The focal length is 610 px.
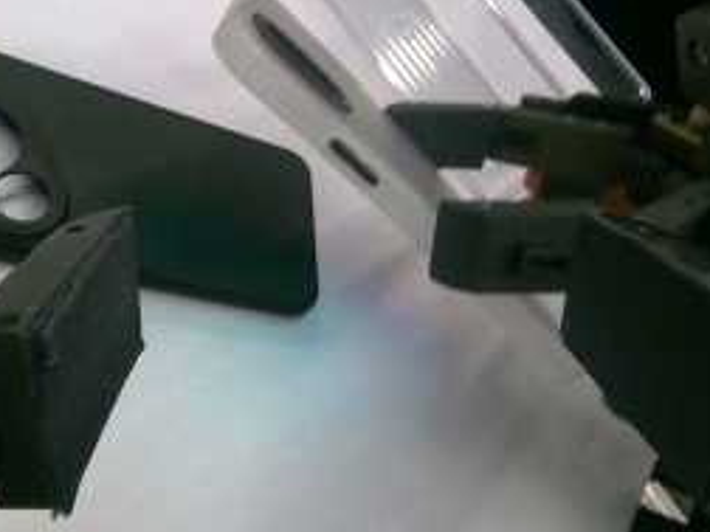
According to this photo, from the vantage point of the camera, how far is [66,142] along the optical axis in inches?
7.97

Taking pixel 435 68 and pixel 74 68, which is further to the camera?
pixel 435 68

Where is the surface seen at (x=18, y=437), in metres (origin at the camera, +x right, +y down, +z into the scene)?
(-0.035, 0.018, 0.060)

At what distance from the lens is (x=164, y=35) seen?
10.47 inches

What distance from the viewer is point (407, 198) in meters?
0.166

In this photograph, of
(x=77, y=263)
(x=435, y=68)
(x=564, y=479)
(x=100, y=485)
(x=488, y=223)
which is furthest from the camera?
(x=435, y=68)

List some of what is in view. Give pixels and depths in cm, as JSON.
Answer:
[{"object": "black case", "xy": [102, 184], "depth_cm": 20.4}]

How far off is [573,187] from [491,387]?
0.352ft

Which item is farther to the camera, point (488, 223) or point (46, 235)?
point (46, 235)

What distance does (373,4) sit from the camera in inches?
14.68

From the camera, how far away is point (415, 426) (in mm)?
257

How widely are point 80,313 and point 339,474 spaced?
17.7cm

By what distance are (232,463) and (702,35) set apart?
194 millimetres

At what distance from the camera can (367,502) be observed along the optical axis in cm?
22.8

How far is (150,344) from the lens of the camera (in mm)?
202

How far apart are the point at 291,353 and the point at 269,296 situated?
0.078 ft

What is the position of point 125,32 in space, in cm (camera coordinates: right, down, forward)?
(-10.0, -10.2, 25.3)

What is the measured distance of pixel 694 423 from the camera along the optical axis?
0.272 ft
